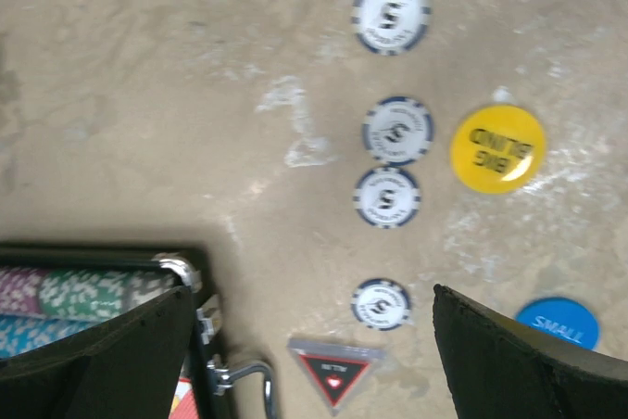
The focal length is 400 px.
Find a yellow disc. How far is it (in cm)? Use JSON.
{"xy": [497, 146], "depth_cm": 22.6}
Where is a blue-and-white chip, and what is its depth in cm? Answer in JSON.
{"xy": [388, 20], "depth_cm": 21.5}
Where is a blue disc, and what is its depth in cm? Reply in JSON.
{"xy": [558, 315], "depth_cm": 25.2}
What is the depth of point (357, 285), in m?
0.28
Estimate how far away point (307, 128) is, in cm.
24.8
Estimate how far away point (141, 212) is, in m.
0.30
